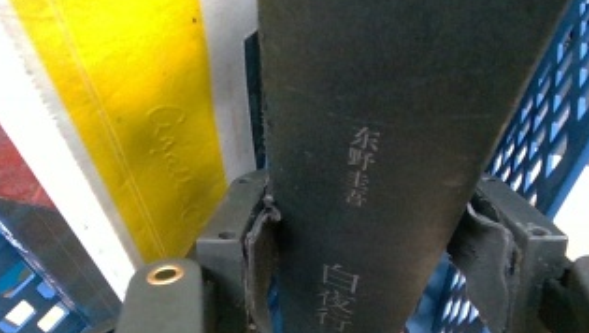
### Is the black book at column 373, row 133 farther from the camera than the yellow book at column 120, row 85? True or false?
false

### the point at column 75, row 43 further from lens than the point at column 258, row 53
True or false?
false

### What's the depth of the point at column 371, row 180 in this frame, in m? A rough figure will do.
0.06

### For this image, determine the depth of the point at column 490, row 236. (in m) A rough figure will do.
0.07

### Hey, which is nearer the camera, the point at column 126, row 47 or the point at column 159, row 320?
point at column 159, row 320

